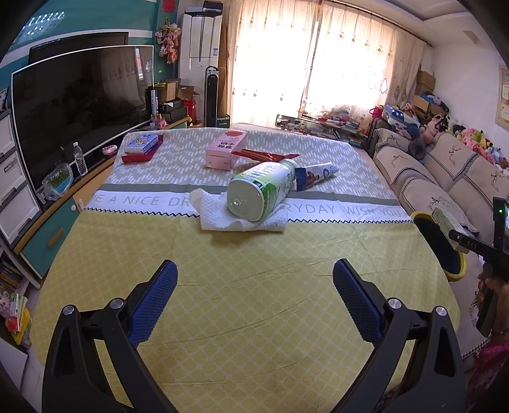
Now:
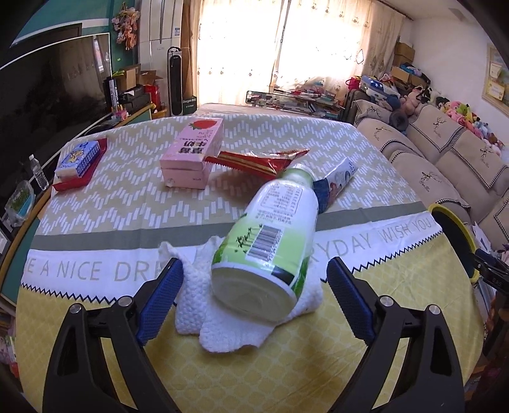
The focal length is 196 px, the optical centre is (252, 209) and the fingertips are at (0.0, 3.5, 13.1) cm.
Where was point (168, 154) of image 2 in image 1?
[211, 147]
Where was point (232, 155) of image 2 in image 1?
[248, 151]
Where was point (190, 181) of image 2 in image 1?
[222, 164]
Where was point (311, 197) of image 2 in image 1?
[286, 170]
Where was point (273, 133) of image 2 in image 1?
[282, 145]
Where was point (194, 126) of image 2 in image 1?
[228, 134]
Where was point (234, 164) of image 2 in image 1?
[249, 155]
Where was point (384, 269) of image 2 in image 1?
[341, 226]
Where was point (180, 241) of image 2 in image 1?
[212, 192]
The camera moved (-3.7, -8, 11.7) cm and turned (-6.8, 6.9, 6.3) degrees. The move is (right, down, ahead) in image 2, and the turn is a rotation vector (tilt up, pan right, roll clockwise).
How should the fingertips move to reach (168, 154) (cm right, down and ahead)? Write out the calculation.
In image 1: (211, 147)
Lens distortion: small
With the camera's turn undone = (211, 147) rotated by (6.8, -6.9, -6.3) degrees = (175, 124)
Parallax in y = 124 - 154 = -30 px
Pixels from centre = 124 - 209 = -85 px
Depth = (focal length * move down - pixels from centre * move ahead) / parallax = (196 * (-8) - (-85) * 11.7) / (-30) = (-1568 - (-994.5)) / (-30) = -573.5 / (-30) = 19.1 cm
Right of the camera ≈ -9.1 cm
Down from the camera ≈ -5.9 cm
Offset = (right, down, depth) - fingertips = (-9.1, -5.9, 19.1) - (0.0, 3.5, 13.1) = (-9.1, -9.4, 6.0) cm
Would the fingertips close on that exact spot? no
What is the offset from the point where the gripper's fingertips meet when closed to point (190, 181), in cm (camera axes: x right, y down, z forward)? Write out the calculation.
In image 1: (222, 164)
Lens distortion: small
With the camera's turn undone = (222, 164) rotated by (6.8, -6.9, -6.3) degrees = (189, 142)
Parallax in y = 142 - 181 = -39 px
Pixels from centre = 142 - 209 = -67 px
Depth = (focal length * move down - pixels from centre * move ahead) / parallax = (196 * (-8) - (-67) * 11.7) / (-39) = (-1568 - (-783.9)) / (-39) = -784.1 / (-39) = 20.1 cm
Right of the camera ≈ -6.7 cm
Down from the camera ≈ -3.0 cm
Offset = (right, down, depth) - fingertips = (-6.7, -3.0, 20.1) - (0.0, 3.5, 13.1) = (-6.7, -6.5, 7.0) cm
Would the fingertips close on that exact spot? no
